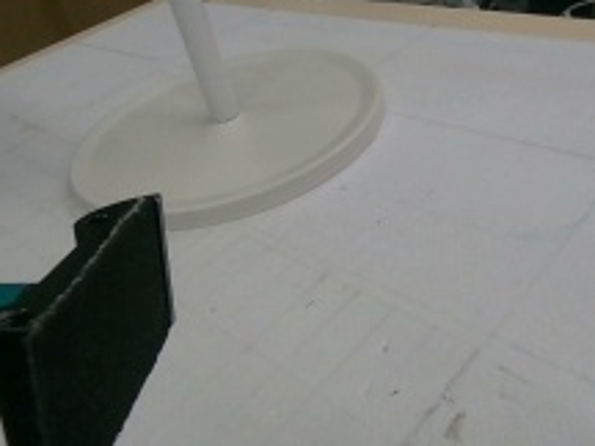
Q: The point at column 345, row 328 vs the point at column 301, row 83: is the first one nearer the camera? Write 1 for yes and 0 for no.
A: 1
Q: Could you estimate how far the point at column 53, row 119 is from the camera (m)?
A: 0.489 metres
Q: I need to know which of the point at column 464, row 364 and the point at column 406, row 224 is farther from the camera.
A: the point at column 406, row 224
Q: How far into the scene is the point at column 411, row 105, counting from the camera (m)?
A: 0.367 metres
Q: Estimate the camera's range to the point at column 348, row 172. Use m.
A: 0.322 metres
